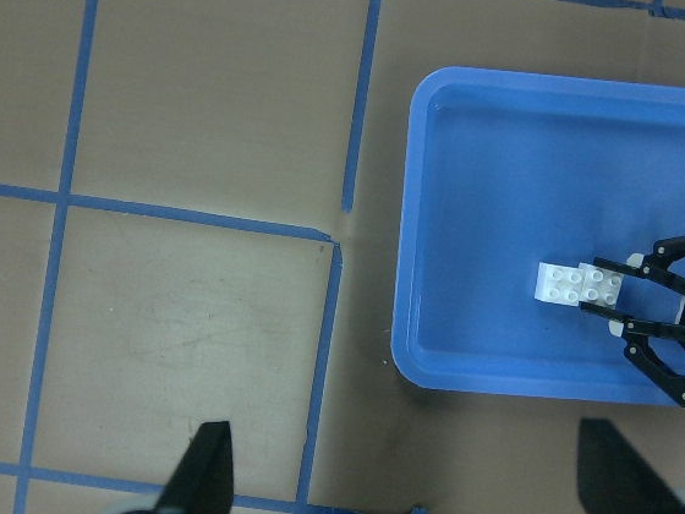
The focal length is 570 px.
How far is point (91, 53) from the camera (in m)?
0.484
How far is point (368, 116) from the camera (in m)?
0.492
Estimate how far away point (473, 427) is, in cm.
49.8
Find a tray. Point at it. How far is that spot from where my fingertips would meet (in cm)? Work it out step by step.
Where the fingertips would meet: pixel (407, 426), depth ≈ 16.0 cm
Tray: pixel (533, 168), depth ≈ 49.6 cm
Ahead = object depth − fingertip depth = 49.6 − 16.0 = 33.6 cm
Right of the fingertips ≈ 13.6 cm
Down from the fingertips ≈ -10.5 cm
Straight-line distance = √(ahead² + right² + down²) = √(33.6² + 13.6² + (-10.5)²) = 37.7 cm
